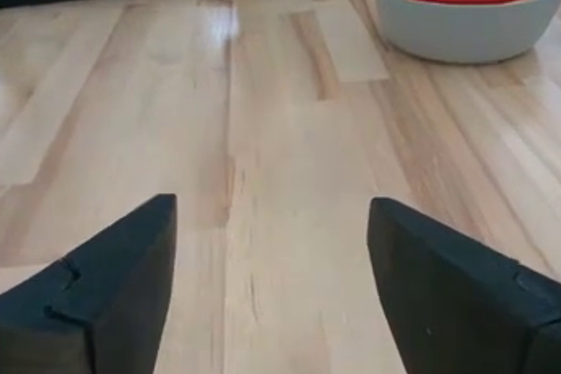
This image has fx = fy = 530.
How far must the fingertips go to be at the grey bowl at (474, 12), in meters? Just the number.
0.366

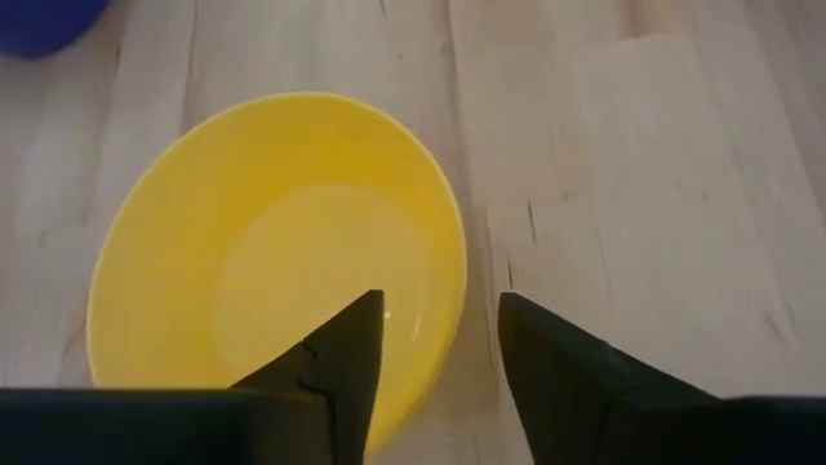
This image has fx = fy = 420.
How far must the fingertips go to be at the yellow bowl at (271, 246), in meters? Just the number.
0.090

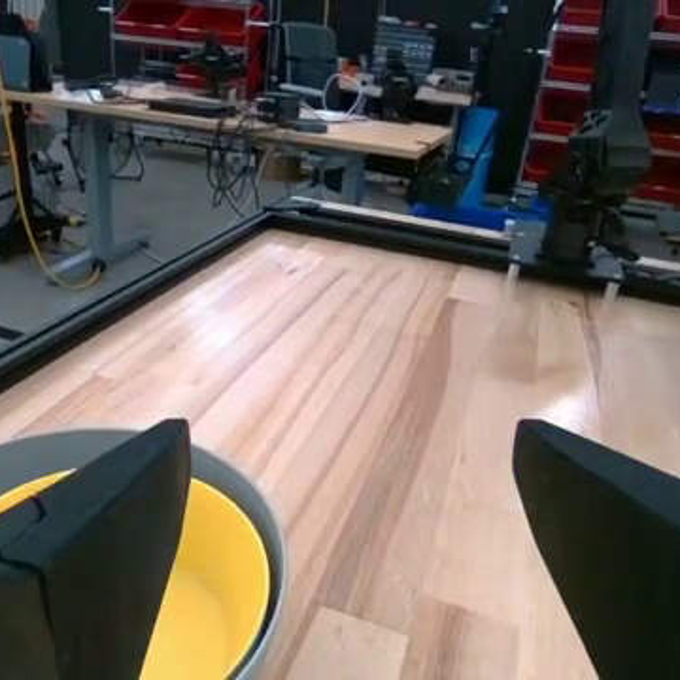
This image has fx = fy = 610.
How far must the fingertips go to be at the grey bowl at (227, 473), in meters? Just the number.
0.167

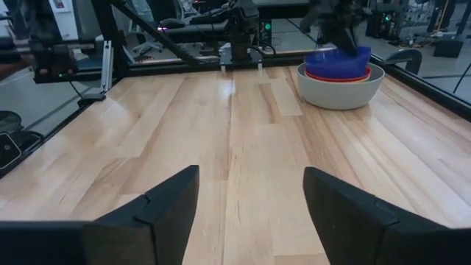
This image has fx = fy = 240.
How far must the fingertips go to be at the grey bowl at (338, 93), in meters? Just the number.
0.370

